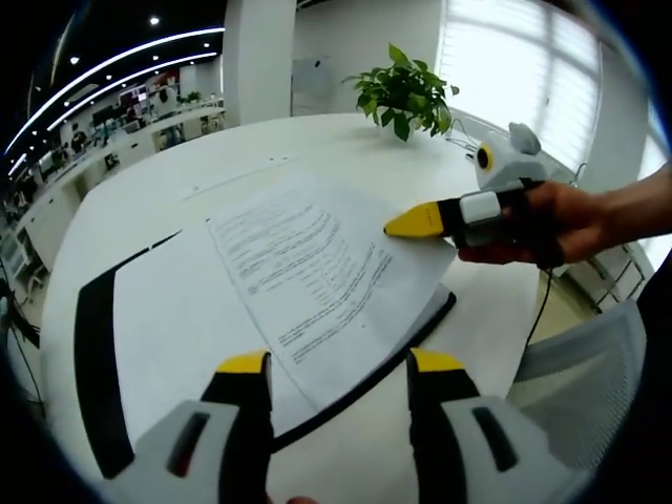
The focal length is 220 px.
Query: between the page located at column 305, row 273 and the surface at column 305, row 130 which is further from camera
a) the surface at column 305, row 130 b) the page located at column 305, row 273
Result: a
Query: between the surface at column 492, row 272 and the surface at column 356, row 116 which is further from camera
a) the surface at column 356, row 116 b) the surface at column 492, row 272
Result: a
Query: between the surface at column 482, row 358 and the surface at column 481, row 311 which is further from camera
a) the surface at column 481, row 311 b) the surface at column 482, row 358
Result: a
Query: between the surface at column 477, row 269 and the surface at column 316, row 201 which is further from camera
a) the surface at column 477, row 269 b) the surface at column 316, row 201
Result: b
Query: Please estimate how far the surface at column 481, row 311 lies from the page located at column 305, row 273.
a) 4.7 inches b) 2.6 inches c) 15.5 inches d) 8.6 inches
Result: d
